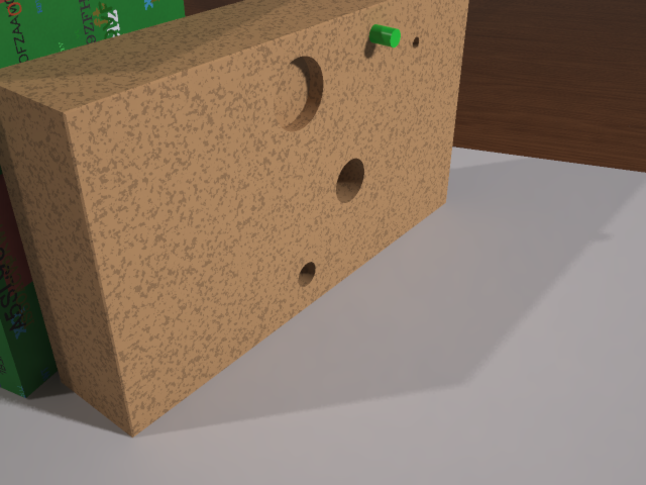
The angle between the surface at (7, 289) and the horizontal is 90°.
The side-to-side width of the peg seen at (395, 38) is 0.7 cm.
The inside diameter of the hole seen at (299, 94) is 2.5 cm.
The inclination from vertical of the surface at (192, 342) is 0°.
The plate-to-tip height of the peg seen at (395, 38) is 0.9 cm.
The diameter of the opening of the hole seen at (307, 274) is 1.1 cm.
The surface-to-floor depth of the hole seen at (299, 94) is 0.6 cm.
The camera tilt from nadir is 57°.
